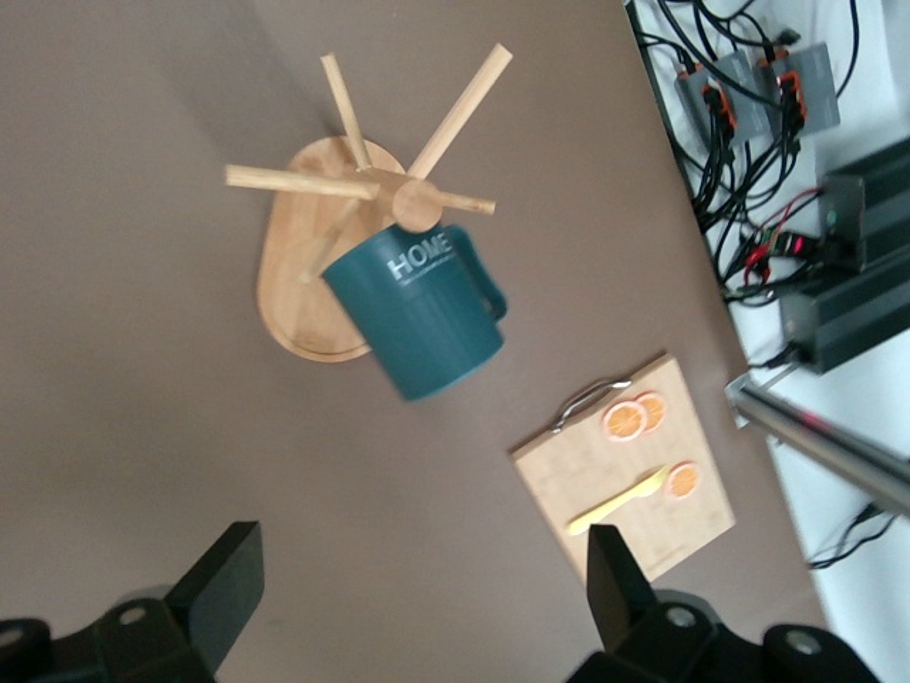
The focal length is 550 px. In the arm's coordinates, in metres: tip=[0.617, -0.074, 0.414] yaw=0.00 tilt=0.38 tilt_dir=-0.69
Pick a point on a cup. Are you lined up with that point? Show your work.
Cup: pixel (418, 292)
Spot straight below the gripper: (323, 283)
Offset right in the picture ~ 0.039 m
Offset up in the picture ~ 0.040 m
Picture right, in the arm's axes = (cos(yaw), sin(yaw)) = (cos(0.00), sin(0.00)) = (1.000, 0.000)
Picture up, in the arm's axes = (-sin(yaw), cos(yaw)) = (0.000, 1.000)
Move = offset right * picture right + offset up * picture up = 0.039 * (1.000, 0.000) + 0.040 * (0.000, 1.000) = (0.039, 0.040) m
New position = tip + move = (0.617, -0.074) + (0.039, 0.040) = (0.656, -0.034) m
Length of the move = sqrt(0.039**2 + 0.040**2) = 0.056 m
Lined up (within 0.02 m)? 0.056 >= 0.02, so no
